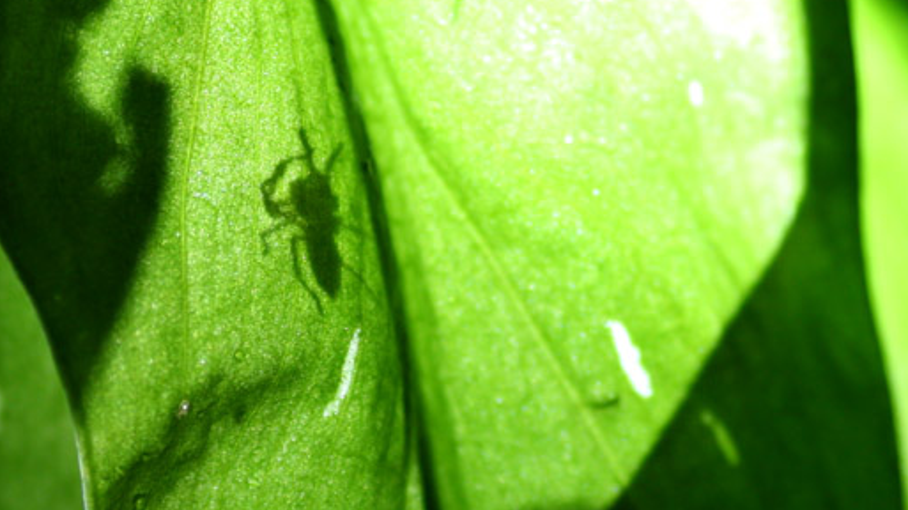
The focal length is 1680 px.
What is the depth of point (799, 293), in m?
0.131
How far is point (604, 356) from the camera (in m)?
0.127
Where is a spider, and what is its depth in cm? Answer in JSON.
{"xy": [307, 218], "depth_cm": 11.8}
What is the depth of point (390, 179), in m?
0.126
